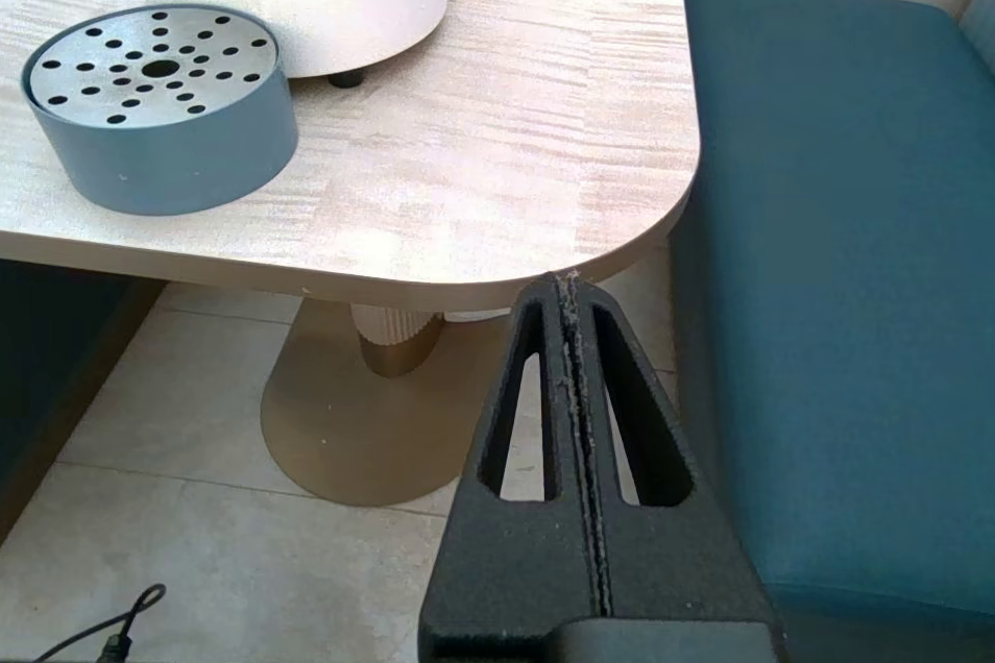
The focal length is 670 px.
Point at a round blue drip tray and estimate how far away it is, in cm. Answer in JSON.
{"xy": [162, 107], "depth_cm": 30.2}
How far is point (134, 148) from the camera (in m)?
0.296
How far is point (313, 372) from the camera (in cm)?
114.0
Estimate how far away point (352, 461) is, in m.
1.037
